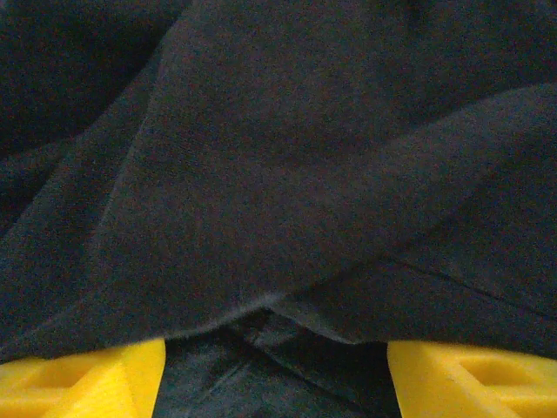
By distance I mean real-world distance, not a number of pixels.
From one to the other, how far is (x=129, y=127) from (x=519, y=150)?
11.5 centimetres

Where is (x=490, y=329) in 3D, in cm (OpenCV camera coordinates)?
(4.5, 2.5, 7.1)

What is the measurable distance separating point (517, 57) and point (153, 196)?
5.02 inches

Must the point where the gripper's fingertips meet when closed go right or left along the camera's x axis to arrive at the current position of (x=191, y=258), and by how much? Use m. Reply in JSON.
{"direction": "left", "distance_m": 0.020}

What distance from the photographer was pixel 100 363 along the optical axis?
0.222 feet

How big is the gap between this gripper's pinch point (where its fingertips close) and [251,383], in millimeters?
19

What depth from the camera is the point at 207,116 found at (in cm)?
9.2

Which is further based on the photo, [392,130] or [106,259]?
[392,130]

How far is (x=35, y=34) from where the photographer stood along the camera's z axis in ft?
0.302

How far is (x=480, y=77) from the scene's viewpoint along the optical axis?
0.376 feet

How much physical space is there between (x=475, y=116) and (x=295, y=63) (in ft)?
0.185

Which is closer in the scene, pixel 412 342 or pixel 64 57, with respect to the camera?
pixel 412 342

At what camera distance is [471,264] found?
87 millimetres

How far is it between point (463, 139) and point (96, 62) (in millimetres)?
110

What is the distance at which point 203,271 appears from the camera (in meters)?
0.078

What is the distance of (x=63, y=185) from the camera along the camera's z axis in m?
0.094

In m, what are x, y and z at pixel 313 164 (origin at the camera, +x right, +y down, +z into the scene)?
(0.011, -0.013, 0.095)

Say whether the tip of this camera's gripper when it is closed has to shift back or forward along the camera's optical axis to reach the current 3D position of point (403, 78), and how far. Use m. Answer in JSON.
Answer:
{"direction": "forward", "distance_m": 0.020}

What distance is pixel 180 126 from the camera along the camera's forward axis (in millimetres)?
89

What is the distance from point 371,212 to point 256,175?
31mm

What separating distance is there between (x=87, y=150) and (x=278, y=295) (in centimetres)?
6.8

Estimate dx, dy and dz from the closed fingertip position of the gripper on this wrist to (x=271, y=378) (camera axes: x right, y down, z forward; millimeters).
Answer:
(-1, 14, 8)

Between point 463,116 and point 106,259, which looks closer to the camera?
point 106,259

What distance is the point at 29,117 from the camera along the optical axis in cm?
9.6

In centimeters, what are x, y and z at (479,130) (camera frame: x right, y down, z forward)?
(6.0, -2.3, 9.9)
